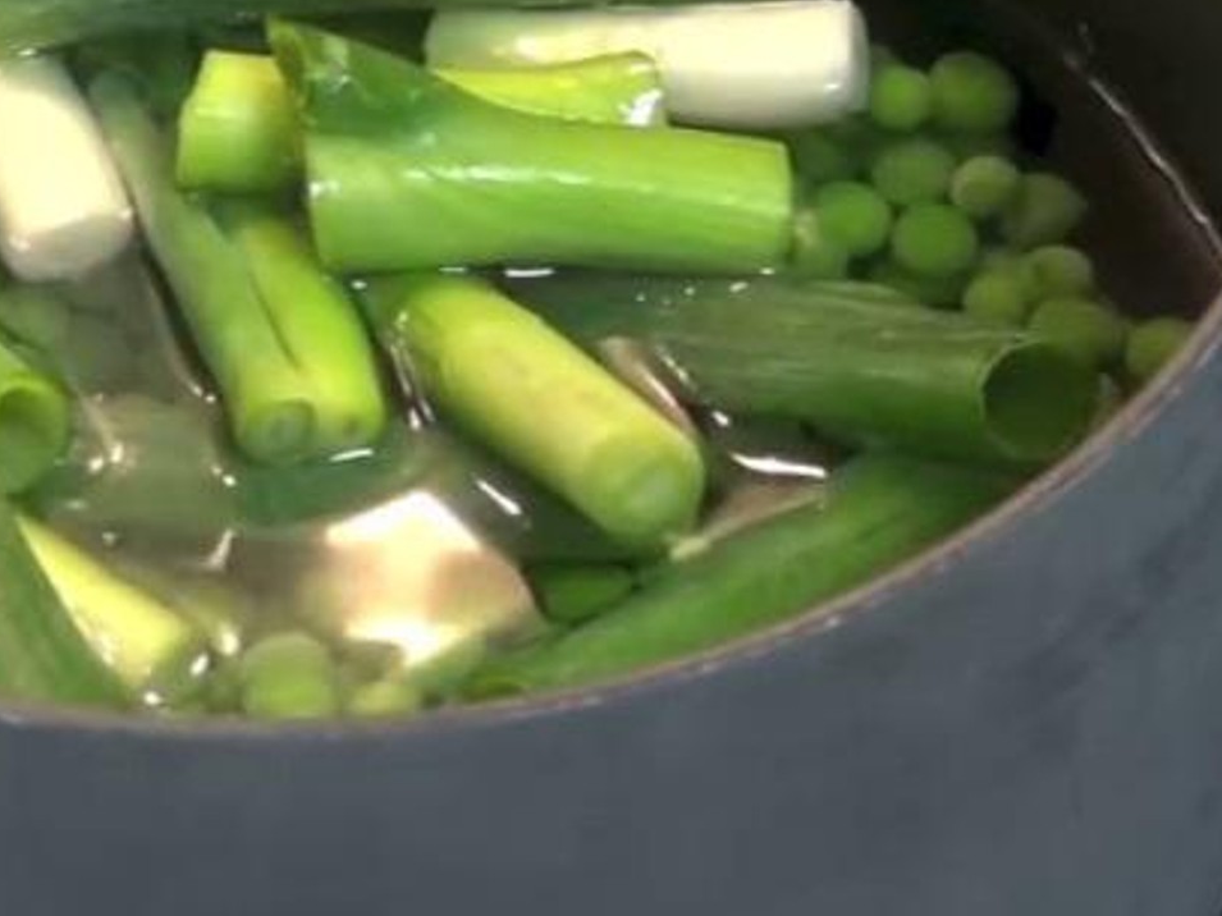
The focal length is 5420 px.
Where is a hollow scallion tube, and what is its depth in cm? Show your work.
Position in the image: (846, 363)
Opposite edges: (527, 293), (1089, 417)
Apparent span = √((1089 - 527)² + (417 - 293)²) = 576 px
Real span ≈ 6.1 cm
Depth = focal length · real span / apparent span = 5420 · 6.1 / 576 = 57.4 cm
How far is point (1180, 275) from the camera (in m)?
0.605
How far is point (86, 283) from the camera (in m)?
0.604
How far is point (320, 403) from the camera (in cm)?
57.1
